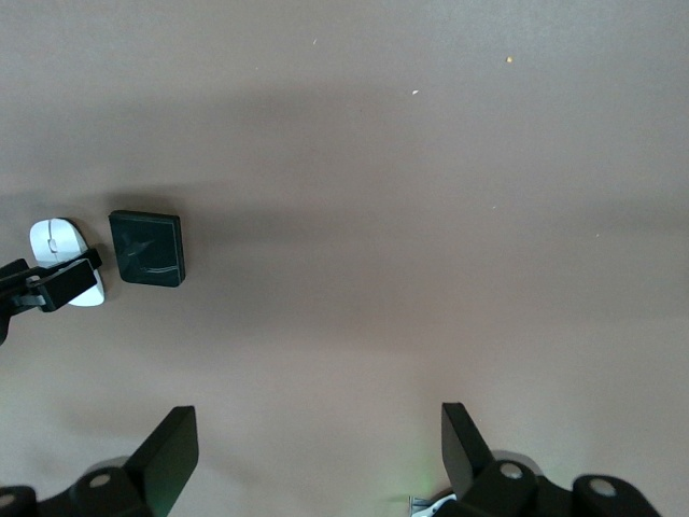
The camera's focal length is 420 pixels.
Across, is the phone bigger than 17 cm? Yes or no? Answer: no
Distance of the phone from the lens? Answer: roughly 45.4 cm
